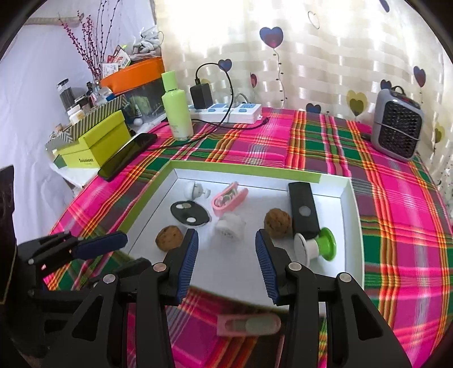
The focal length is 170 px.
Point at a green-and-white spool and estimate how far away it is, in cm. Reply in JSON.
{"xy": [317, 246], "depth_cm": 13.0}
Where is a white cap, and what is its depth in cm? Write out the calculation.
Position in the image: (229, 226)
Edges: (219, 219), (243, 231)
Size in pixels = sqrt((243 - 219)**2 + (231 - 219)**2) = 27 px
Actual size ~ 2.7 cm
Distance = focal length * actual size / size in pixels = 170 * 2.7 / 27 = 17.0 cm
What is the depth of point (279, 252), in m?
0.090
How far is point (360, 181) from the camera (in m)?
0.203
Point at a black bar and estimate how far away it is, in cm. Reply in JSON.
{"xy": [304, 209], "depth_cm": 16.3}
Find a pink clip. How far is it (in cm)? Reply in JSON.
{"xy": [229, 198], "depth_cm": 20.2}
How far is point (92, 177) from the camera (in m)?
0.339
